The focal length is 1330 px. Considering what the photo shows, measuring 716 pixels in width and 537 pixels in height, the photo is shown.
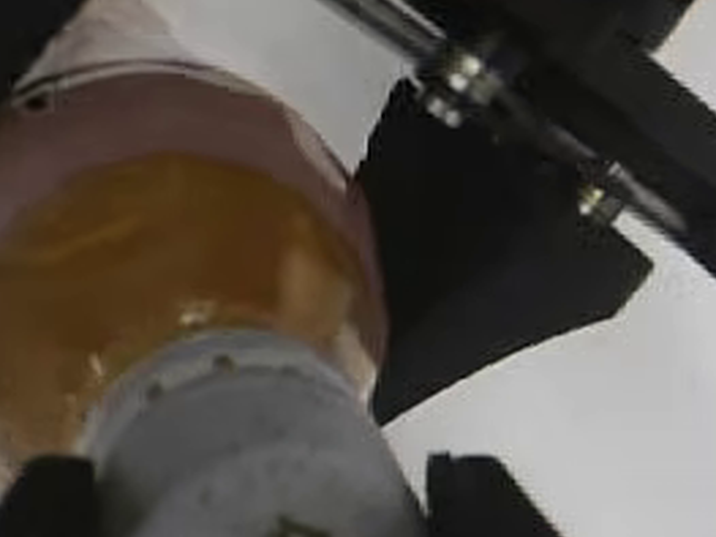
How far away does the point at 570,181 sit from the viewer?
0.600 feet

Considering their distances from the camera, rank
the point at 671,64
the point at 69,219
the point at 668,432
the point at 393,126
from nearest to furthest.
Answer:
1. the point at 69,219
2. the point at 393,126
3. the point at 671,64
4. the point at 668,432

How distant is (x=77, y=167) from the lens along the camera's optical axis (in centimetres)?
14.7

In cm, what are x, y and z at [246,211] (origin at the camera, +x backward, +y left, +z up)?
(-15.0, 1.3, 0.6)

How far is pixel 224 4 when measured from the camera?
326mm

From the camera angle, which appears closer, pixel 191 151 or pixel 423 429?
pixel 191 151

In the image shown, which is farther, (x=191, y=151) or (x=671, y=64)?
(x=671, y=64)

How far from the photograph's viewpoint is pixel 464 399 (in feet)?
1.255

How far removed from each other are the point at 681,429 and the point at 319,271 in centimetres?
28.1

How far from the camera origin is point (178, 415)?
0.381ft

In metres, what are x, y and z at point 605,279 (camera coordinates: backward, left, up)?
(-0.184, -0.034, -0.002)

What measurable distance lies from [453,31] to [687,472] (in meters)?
0.294

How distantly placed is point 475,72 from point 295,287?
3.2 cm

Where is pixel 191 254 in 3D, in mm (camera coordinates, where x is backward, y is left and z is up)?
(-145, 18, 1)

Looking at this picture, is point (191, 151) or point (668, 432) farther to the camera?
point (668, 432)

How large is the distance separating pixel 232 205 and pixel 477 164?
51 mm

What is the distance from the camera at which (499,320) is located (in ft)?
0.608

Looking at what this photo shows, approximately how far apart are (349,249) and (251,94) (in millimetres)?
25

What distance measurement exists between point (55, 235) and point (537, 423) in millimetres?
269

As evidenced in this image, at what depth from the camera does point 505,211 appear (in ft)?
0.599

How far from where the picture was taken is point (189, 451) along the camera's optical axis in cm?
11.2

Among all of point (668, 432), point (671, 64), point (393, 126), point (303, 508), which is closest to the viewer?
point (303, 508)

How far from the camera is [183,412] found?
0.116 metres
